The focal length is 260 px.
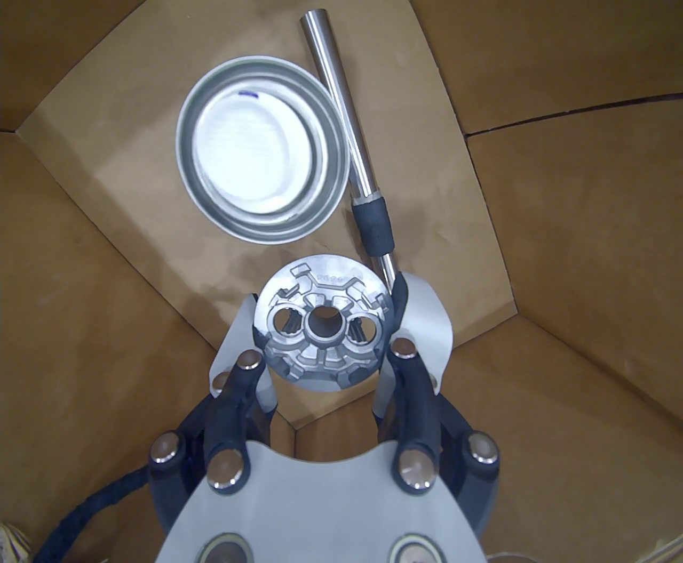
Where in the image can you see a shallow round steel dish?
(261, 150)

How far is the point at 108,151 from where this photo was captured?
0.474ft

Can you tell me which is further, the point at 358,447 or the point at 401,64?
the point at 358,447

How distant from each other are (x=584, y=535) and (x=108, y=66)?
13.27 inches

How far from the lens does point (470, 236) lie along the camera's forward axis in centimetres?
18.4

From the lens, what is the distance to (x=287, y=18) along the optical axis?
12.5cm

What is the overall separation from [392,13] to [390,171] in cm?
8.5

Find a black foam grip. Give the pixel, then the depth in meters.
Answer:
(373, 226), 0.156 meters

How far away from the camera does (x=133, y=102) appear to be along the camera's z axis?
5.34 inches

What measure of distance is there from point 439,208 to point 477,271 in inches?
2.44

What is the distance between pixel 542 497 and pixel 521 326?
121 mm

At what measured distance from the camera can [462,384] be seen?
18.9cm

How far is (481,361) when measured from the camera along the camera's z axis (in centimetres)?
19.6

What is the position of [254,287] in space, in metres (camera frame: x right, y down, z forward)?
(-0.055, 0.003, 0.189)

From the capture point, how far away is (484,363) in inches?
7.64

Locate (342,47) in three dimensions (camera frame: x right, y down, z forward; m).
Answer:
(0.008, -0.132, 0.132)

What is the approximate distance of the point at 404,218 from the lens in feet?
0.573

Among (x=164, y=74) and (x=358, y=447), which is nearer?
(x=164, y=74)

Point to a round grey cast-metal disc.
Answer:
(325, 331)
